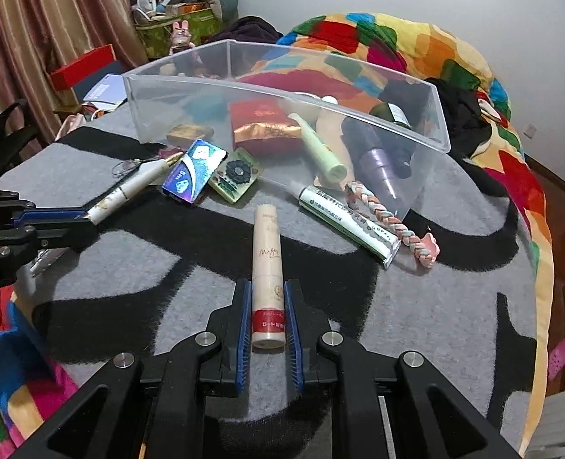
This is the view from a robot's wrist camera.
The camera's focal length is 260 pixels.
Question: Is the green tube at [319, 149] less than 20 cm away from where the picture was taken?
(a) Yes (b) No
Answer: (a)

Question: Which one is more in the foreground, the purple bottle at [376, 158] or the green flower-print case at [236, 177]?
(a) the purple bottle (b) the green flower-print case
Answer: (a)

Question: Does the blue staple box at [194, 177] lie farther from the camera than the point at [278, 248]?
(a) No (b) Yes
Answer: (b)

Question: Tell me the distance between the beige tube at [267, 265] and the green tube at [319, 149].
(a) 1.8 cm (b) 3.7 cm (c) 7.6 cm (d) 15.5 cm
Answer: (c)

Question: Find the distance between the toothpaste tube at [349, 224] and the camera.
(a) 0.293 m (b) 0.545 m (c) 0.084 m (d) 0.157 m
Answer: (d)

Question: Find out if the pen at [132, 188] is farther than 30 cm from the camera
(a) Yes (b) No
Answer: (b)

